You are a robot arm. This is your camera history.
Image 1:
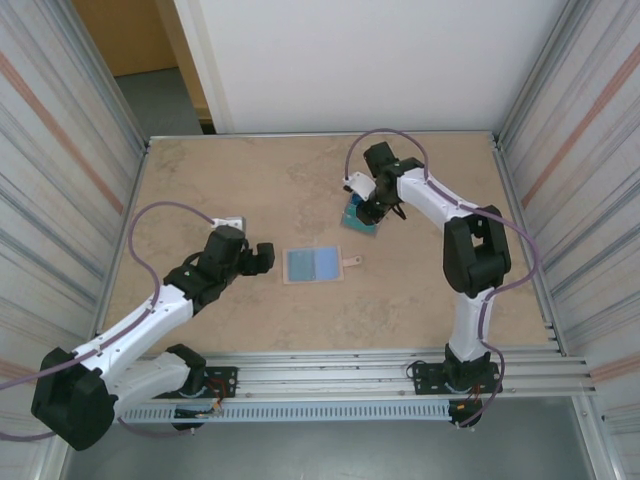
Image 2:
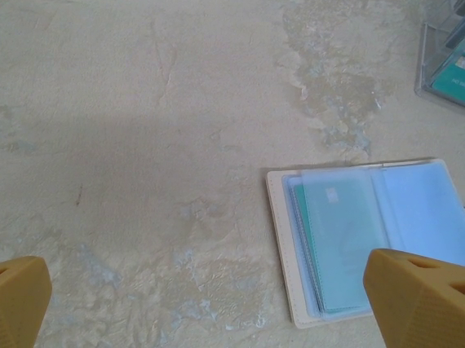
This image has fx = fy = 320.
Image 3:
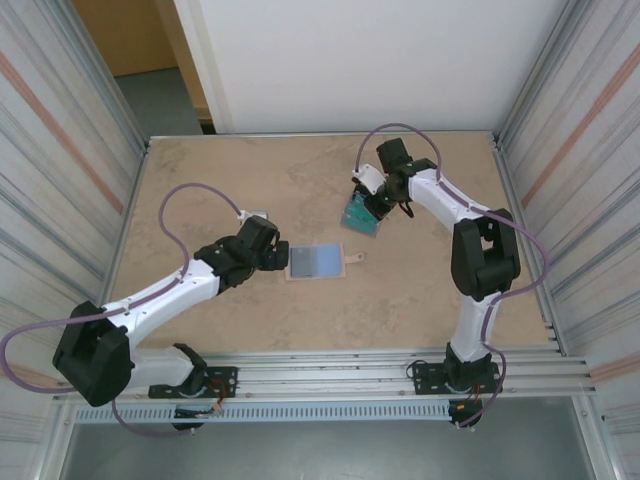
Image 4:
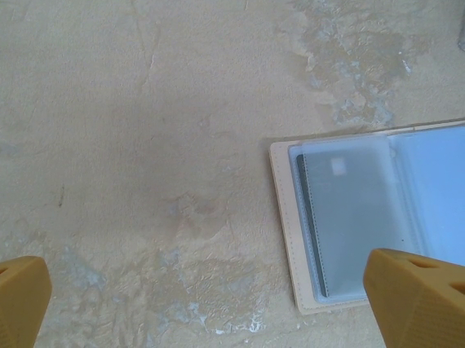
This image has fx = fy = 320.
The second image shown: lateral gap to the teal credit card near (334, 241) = 9.4 cm to the right.
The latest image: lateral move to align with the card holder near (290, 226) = 5.5 cm to the right.
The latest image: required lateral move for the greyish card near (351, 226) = Right.
